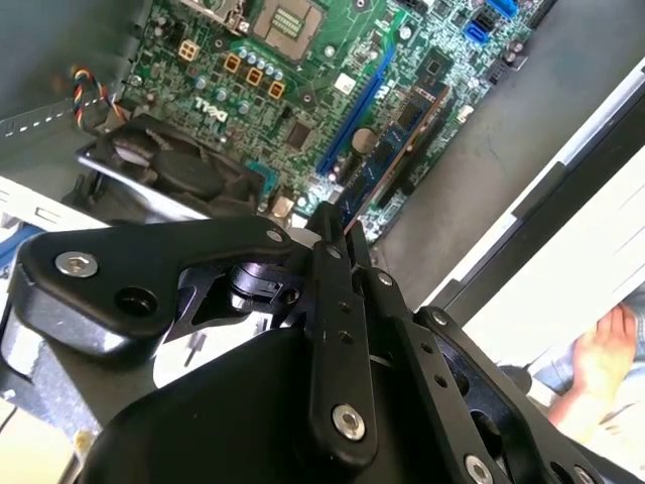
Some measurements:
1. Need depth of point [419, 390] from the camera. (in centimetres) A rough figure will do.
8
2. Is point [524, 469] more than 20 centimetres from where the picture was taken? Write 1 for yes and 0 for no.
0
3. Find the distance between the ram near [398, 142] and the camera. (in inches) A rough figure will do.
6
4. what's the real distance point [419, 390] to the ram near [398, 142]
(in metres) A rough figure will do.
0.10
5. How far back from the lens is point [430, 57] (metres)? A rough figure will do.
0.30
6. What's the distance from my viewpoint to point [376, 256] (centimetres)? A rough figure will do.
37
